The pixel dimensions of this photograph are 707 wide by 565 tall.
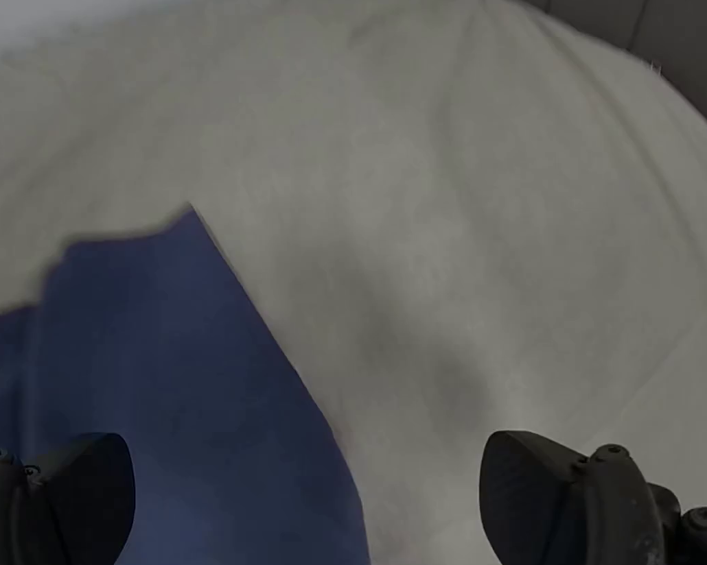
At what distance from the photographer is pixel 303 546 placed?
0.426 feet

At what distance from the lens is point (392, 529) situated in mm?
143

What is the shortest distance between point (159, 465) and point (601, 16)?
583 mm

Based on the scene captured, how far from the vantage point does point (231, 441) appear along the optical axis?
151 mm

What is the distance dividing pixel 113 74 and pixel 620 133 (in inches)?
20.21

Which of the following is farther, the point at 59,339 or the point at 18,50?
the point at 18,50

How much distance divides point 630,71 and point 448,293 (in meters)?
0.359

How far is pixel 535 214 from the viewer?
0.745 ft

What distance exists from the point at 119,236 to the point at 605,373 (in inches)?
11.37

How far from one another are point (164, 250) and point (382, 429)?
0.487 feet

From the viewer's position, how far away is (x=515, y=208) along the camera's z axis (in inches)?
9.04

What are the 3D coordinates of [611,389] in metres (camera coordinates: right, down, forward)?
(0.136, 0.057, 0.173)

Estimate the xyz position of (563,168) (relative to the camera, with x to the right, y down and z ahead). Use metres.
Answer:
(0.154, -0.079, 0.251)

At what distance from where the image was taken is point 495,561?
0.136 meters

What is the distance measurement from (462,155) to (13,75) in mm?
640

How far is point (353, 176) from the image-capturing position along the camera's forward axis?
9.46 inches

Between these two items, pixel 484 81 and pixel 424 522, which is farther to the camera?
pixel 484 81

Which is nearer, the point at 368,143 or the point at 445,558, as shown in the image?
the point at 445,558

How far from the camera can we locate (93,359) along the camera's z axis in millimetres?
160

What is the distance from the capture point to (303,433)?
0.157 metres

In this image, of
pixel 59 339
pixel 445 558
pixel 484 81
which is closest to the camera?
pixel 445 558

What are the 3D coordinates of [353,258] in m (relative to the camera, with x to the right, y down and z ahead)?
(0.000, -0.013, 0.208)

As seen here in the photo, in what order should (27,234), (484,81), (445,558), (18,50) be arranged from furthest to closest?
1. (18,50)
2. (484,81)
3. (27,234)
4. (445,558)
